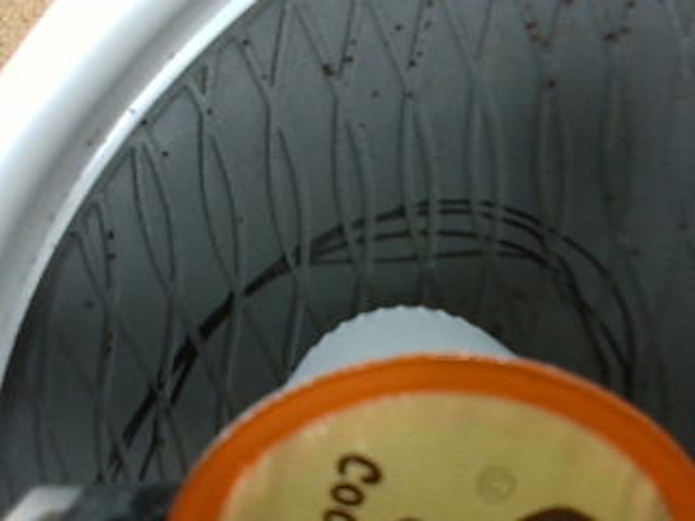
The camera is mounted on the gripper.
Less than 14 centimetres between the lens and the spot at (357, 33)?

yep

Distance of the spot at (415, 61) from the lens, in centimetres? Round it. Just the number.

10

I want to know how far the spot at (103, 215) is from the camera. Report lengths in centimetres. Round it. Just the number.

10

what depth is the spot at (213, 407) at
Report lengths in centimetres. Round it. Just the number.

11

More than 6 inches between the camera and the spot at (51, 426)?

nope

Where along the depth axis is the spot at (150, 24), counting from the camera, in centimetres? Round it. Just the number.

9

